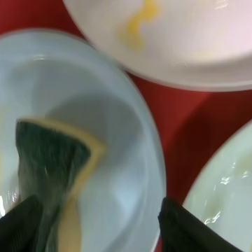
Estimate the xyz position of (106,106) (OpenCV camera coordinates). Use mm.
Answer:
(-13, -13, 148)

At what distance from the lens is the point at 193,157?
13.6cm

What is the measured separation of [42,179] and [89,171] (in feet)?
0.108

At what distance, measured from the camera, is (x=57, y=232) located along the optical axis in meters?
0.128

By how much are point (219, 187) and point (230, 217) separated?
0.061 feet

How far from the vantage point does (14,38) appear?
0.149m

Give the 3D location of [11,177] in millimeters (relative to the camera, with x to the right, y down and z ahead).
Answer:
(-90, 40, 169)

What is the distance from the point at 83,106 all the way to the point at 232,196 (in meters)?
0.103

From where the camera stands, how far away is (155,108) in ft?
0.467

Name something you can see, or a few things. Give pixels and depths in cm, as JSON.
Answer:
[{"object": "sponge", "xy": [52, 161], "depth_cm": 12.3}]

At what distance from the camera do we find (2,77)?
0.552 feet

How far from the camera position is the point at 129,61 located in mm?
135

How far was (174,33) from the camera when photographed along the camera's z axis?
13.8cm

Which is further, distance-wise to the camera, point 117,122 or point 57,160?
point 117,122

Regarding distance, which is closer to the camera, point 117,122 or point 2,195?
point 117,122

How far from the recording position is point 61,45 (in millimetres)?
148

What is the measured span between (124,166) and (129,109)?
3.6 centimetres
